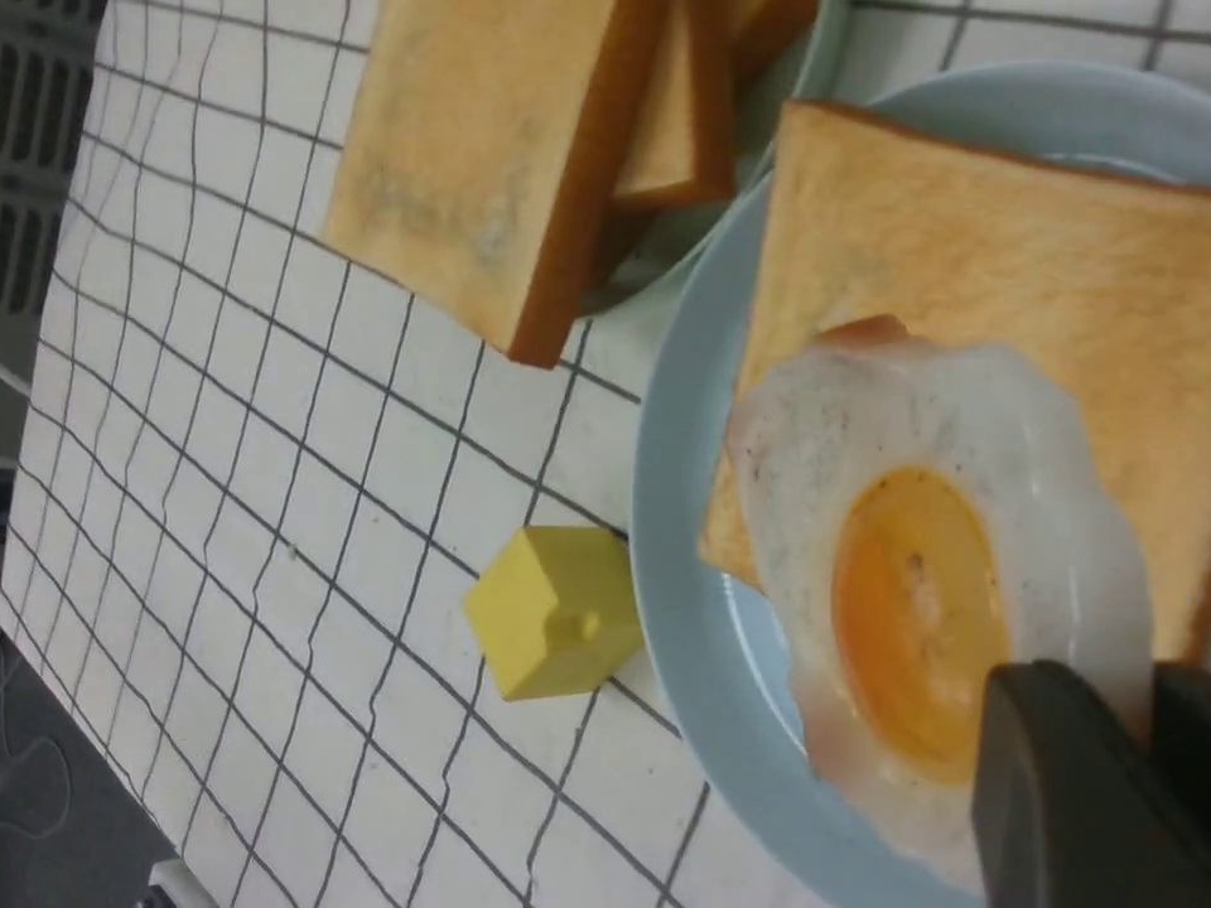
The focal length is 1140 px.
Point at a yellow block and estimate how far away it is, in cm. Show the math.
Location: (550, 607)
Edges: (536, 528), (566, 694)
Size in pixels = √((566 − 536)² + (694 − 528)²) = 169 px
Physical size ≈ 4.9 cm
Distance = focal length × physical size ÷ size in pixels = 1140 × 4.9 ÷ 169 = 33.1 cm
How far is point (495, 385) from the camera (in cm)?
39.0
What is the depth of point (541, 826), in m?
0.35
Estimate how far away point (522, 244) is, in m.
0.30
